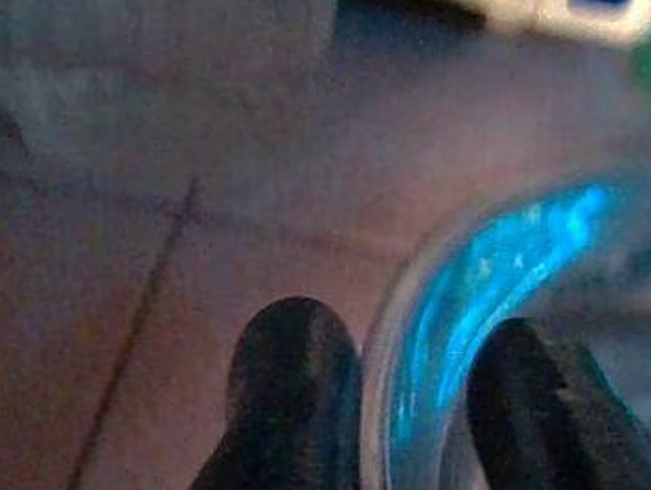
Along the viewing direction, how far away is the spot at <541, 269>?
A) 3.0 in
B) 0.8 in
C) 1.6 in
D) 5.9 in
D) 5.9 in
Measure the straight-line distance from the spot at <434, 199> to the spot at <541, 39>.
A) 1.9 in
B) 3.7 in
B) 3.7 in
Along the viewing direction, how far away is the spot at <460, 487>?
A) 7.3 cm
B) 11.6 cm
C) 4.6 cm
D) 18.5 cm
B) 11.6 cm
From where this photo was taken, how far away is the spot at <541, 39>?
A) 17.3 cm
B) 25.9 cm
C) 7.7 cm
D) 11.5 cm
B) 25.9 cm
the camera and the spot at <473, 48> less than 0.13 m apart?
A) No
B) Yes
A) No
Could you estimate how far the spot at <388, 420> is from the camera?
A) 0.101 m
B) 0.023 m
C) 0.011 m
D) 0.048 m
A) 0.101 m
